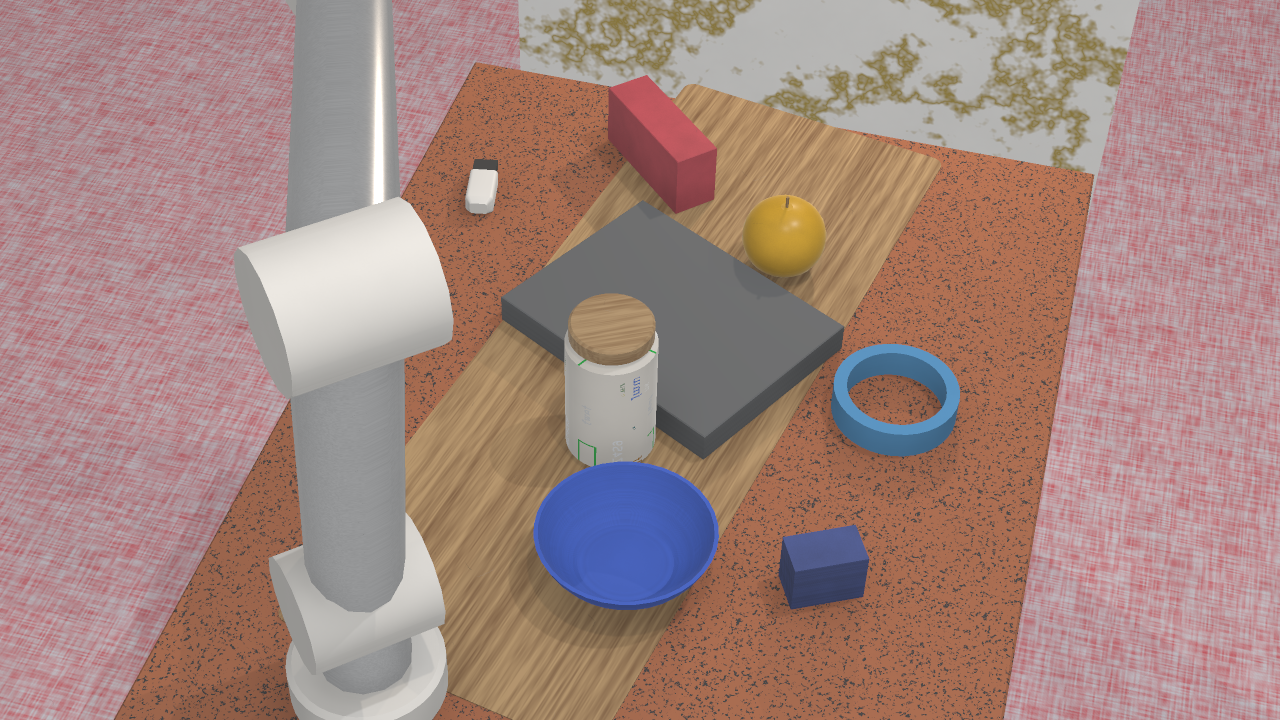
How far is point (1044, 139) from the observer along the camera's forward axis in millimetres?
1898

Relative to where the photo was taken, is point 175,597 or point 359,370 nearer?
point 359,370

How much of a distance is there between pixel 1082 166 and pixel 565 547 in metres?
0.78

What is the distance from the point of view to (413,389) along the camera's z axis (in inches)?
59.60

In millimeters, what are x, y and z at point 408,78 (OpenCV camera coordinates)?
(-347, -422, 2932)

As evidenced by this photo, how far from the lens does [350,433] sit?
1.05 meters

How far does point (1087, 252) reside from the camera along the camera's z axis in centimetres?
268.6

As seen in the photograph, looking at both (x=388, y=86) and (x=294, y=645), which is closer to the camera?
(x=388, y=86)

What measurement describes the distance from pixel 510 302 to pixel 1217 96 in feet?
5.68

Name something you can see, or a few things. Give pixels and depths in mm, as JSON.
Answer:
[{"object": "box", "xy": [700, 319], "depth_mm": 1535}]

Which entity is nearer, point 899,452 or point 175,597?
point 899,452

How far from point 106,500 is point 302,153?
137.6cm

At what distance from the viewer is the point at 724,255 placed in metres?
1.59

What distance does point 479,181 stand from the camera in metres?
1.66

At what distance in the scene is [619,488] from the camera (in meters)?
1.42

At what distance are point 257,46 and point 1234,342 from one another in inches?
58.86

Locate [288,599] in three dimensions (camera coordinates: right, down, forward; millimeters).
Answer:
(-219, 149, 1220)

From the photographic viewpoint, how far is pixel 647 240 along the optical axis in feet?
5.25
